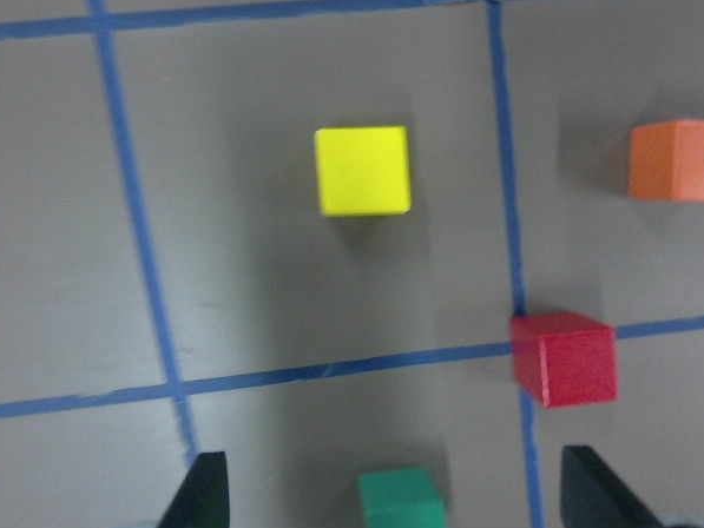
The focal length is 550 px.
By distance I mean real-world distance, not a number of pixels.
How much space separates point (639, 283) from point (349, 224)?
209 mm

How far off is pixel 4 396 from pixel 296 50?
295 mm

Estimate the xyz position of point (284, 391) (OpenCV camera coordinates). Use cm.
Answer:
(-4.6, 8.7, 37.3)

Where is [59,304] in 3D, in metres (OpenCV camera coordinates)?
(-0.189, 0.026, 0.352)

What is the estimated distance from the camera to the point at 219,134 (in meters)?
0.35

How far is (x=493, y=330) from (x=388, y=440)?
10.7cm

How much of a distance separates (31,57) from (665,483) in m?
0.53

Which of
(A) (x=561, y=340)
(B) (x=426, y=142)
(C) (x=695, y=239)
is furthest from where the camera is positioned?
(C) (x=695, y=239)

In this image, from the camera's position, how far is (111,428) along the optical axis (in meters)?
0.37

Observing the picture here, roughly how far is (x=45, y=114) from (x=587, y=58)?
34.7 cm

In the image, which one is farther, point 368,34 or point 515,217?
point 515,217

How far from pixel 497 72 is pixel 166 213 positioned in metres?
0.23

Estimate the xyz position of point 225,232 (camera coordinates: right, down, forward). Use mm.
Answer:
(-82, -20, 355)

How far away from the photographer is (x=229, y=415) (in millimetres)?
372

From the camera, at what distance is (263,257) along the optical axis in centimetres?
35.9

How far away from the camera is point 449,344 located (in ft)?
1.24

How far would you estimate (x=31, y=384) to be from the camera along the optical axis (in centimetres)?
35.7

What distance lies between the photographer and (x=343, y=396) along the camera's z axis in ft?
1.24

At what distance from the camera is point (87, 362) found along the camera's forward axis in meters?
0.36

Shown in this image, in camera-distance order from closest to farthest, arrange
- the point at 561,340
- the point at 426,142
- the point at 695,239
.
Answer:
the point at 561,340 → the point at 426,142 → the point at 695,239

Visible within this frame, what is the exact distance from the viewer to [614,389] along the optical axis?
1.118 ft

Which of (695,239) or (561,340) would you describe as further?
(695,239)

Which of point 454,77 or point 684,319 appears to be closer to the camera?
point 454,77
